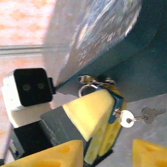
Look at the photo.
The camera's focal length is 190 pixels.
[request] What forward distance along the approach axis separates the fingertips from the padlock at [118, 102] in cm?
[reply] 6.0
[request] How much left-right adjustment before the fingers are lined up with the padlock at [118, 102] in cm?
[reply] right by 0.9
